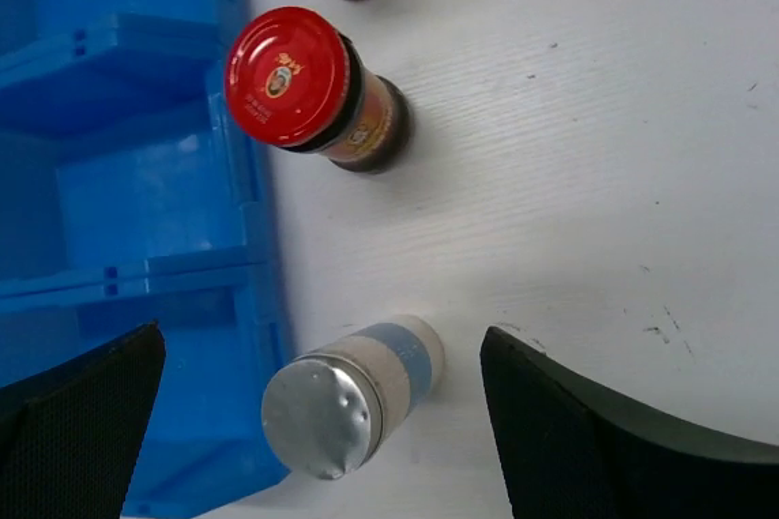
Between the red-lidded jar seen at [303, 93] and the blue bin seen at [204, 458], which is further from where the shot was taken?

the blue bin

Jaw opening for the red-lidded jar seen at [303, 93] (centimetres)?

approx. 6.0 cm

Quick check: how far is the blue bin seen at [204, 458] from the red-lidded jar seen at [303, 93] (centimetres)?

approx. 28.3 cm

